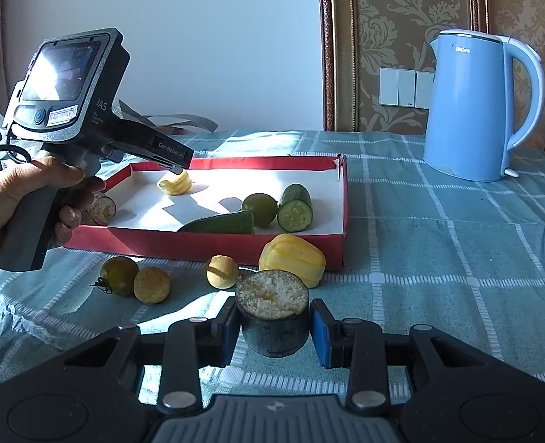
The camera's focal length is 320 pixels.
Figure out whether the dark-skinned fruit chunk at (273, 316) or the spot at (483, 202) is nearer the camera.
The dark-skinned fruit chunk at (273, 316).
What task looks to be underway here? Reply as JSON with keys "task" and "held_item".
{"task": "picking up produce with a gripper", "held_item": "dark-skinned chunk with a pale brown cut face"}
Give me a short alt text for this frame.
Wrist-camera view of produce on a tabletop
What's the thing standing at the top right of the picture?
It's a light blue pitcher with a handle.
